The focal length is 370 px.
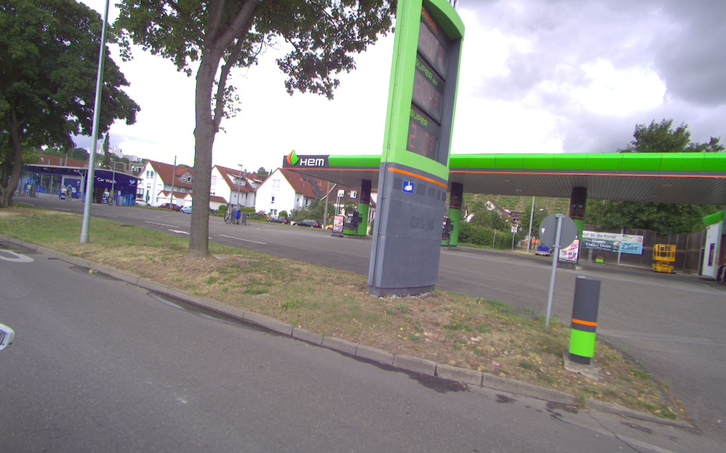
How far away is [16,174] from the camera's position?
1815 cm

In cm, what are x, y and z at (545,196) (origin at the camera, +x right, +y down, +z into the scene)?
(1317, -282, 2711)

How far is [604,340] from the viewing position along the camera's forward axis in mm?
6321

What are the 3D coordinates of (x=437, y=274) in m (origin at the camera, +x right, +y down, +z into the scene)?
(1.53, 0.76, 7.83)

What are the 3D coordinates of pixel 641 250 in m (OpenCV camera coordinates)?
(25.06, 1.18, 33.82)

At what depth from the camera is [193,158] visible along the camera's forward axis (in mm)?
8532

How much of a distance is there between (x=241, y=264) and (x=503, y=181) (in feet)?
61.1

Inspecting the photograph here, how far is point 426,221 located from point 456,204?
19.3 meters

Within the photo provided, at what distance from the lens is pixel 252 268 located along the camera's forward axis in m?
8.26

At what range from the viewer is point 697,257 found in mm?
28608

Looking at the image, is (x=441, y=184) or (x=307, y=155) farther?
(x=307, y=155)

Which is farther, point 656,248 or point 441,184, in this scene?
point 656,248

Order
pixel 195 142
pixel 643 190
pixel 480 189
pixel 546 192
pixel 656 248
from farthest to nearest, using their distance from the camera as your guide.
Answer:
pixel 656 248 > pixel 480 189 > pixel 546 192 > pixel 643 190 > pixel 195 142

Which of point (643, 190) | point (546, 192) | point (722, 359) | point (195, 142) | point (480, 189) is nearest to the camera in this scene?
point (722, 359)

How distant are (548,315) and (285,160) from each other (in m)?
24.4

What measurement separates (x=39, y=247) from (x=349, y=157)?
1774cm

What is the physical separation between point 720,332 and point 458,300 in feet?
18.6

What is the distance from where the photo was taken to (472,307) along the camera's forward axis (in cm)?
710

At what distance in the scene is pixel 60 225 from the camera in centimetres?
1429

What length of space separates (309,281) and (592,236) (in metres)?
36.6

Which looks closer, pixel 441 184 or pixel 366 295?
pixel 366 295

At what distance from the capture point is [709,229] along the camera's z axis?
86.8ft

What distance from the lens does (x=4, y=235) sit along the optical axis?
37.2ft
